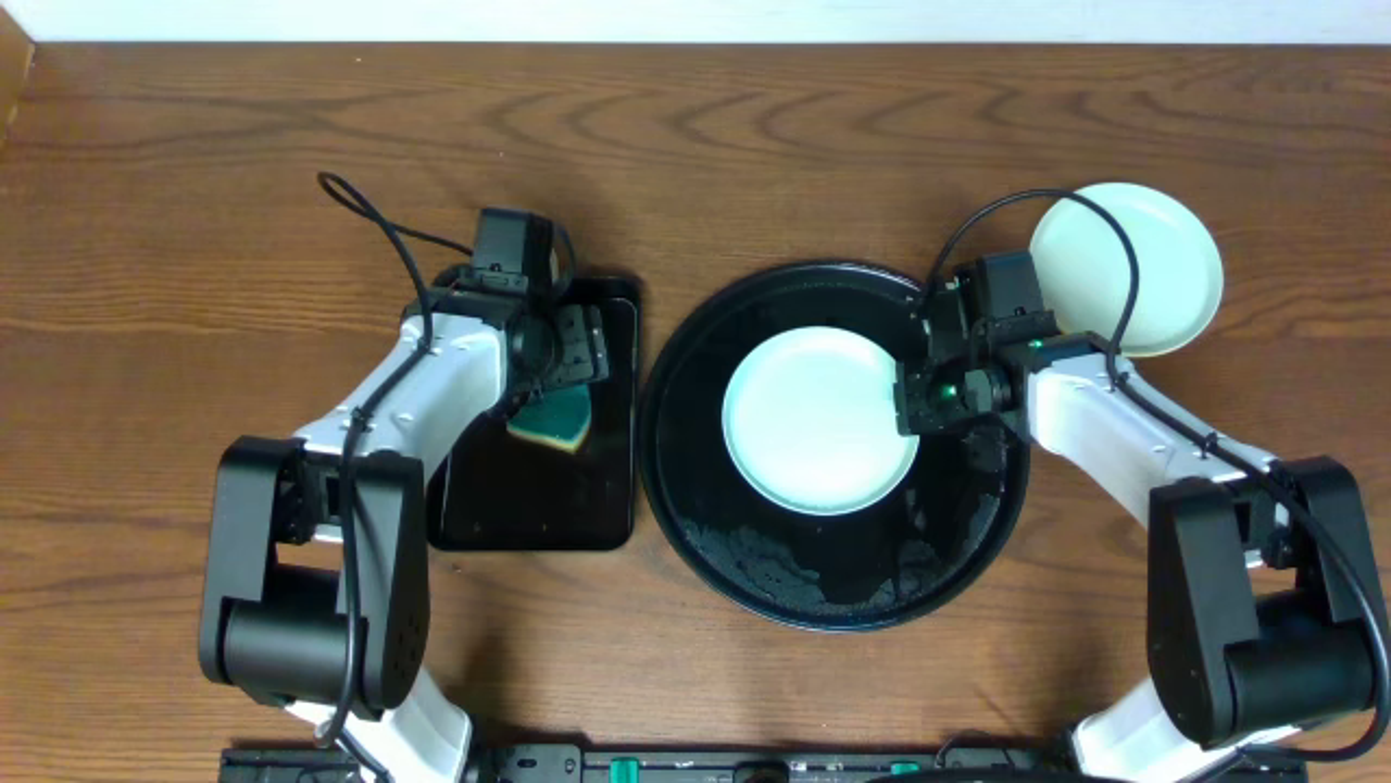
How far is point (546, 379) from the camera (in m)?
0.84
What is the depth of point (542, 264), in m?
0.75
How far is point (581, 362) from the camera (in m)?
0.84
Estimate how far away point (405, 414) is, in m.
0.53
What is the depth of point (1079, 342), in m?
0.68
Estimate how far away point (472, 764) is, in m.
0.70
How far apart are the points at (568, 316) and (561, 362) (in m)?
0.04
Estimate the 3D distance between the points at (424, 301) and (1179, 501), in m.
0.47
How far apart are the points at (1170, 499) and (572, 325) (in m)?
0.50
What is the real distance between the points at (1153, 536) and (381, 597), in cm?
37.4
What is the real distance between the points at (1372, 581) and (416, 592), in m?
0.46
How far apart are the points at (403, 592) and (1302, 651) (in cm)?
42.5
